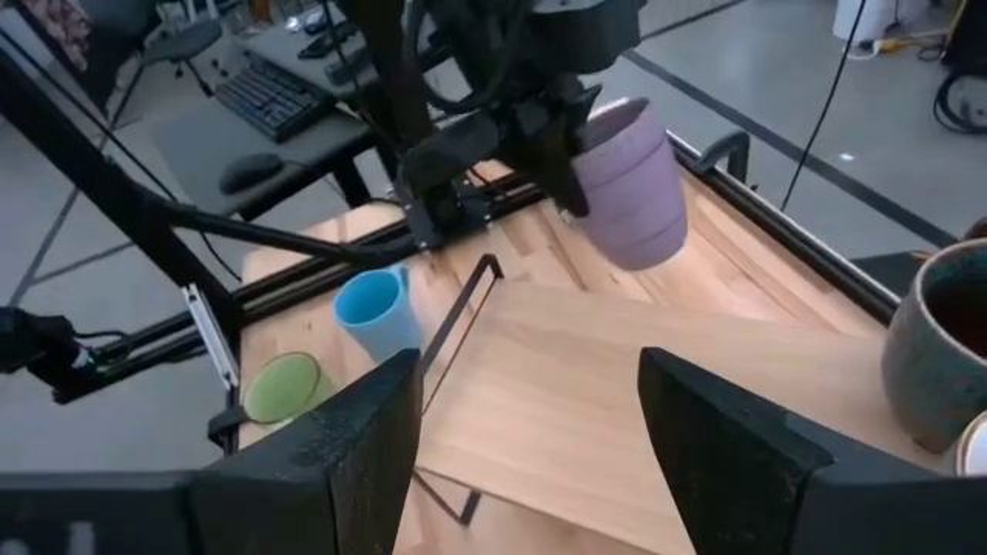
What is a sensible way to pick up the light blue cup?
By its handle or rim

In this image, is the lilac mug at (626, 184) less than 7 inches from the tips of the fingers? Yes or no?
No

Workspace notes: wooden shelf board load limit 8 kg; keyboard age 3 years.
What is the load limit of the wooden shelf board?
8 kg

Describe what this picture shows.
A robot workspace with a wooden table and a raised wooden shelf, several cups and mugs around it, a robot arm by a purple cup, and a desk with a keyboard in the background.

